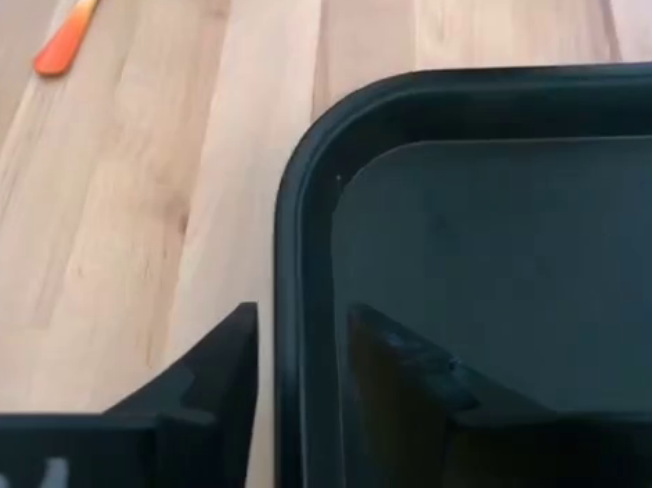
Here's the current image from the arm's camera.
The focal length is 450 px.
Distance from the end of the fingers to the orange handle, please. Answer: 0.195 m
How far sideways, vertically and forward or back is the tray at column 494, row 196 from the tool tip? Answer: 0.075 m to the right, 0.013 m up, 0.067 m forward
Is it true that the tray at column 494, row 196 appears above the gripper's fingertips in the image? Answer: yes
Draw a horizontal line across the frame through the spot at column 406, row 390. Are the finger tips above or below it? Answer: above
